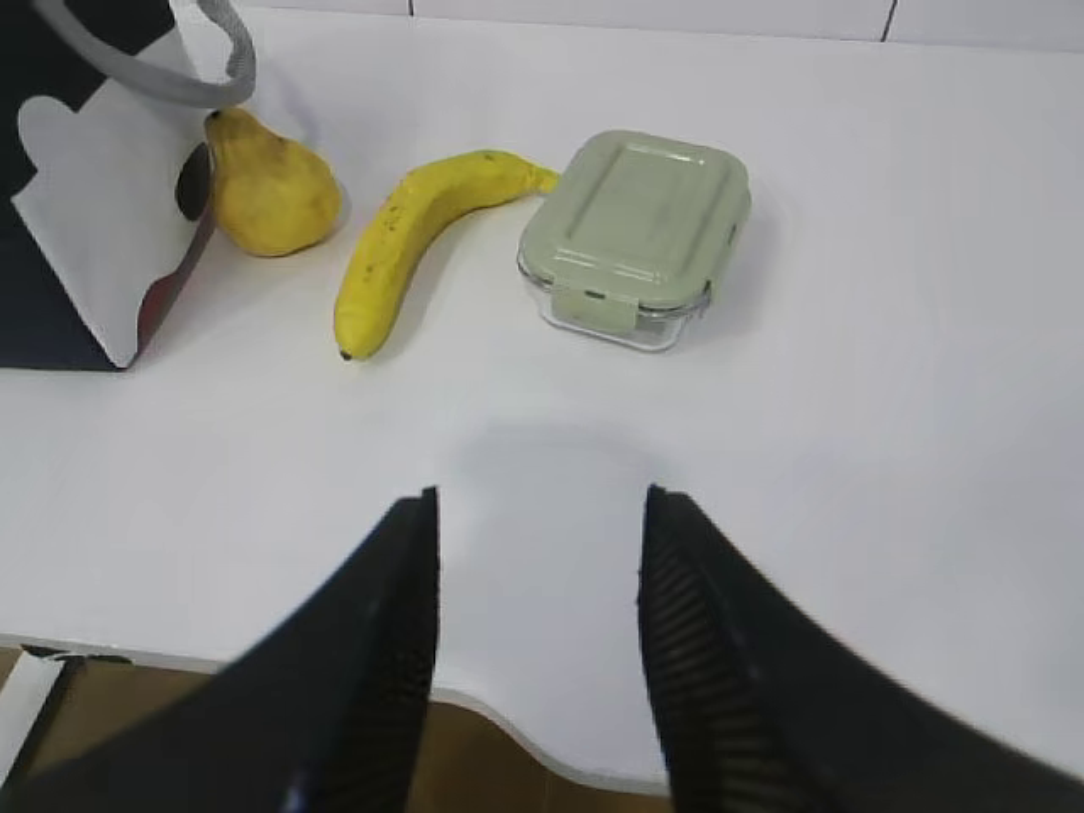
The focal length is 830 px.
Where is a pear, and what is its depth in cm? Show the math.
Location: (276, 199)
Edge pixels: (270, 130), (281, 255)
Size in pixels = √((281 - 270)² + (255 - 130)²) = 125 px
Real size ≈ 7.1 cm
Depth = focal length · real size / size in pixels = 830 · 7.1 / 125 = 47.1 cm
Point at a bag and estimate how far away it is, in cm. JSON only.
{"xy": [104, 151], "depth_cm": 40.4}
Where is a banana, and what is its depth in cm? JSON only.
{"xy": [437, 193], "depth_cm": 50.0}
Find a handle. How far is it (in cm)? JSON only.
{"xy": [166, 85], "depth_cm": 40.5}
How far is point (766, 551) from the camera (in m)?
0.38
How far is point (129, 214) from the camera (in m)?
0.43
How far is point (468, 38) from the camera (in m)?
0.69
